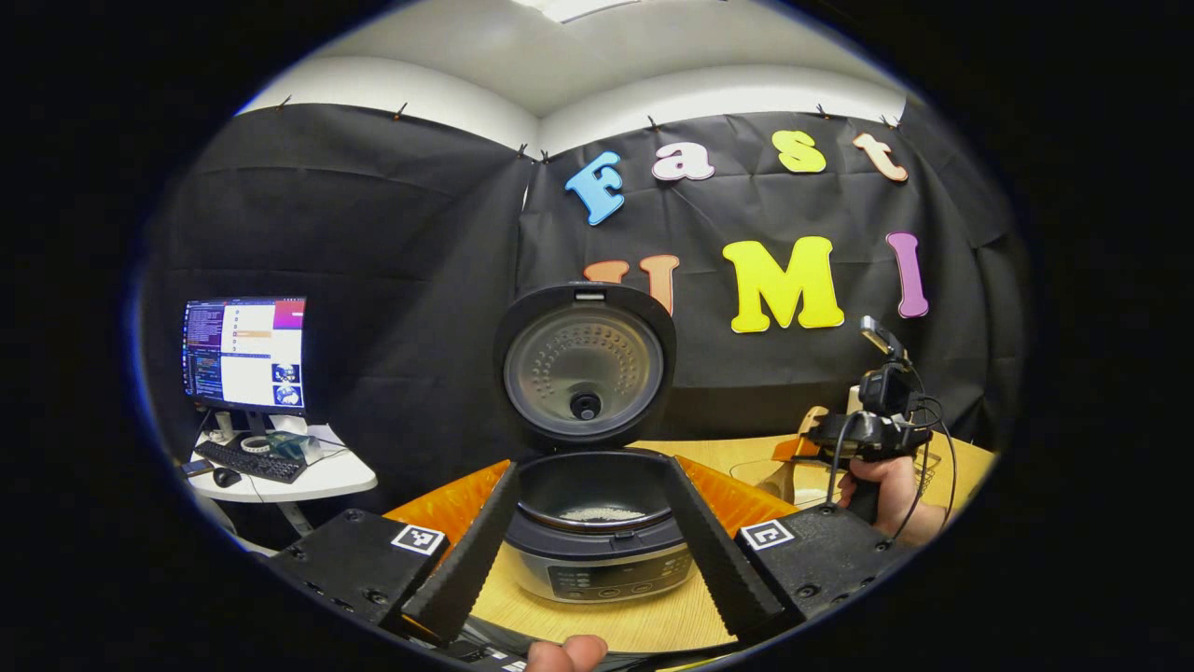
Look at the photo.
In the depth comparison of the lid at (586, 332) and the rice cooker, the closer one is the rice cooker.
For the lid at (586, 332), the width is 20.6 centimetres.
